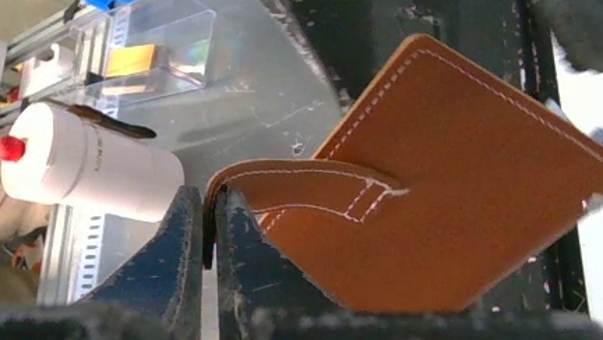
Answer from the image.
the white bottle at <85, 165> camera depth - 20.0 in.
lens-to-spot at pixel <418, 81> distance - 6.7 in.
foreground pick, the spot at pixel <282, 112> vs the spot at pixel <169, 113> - The spot at pixel <282, 112>.
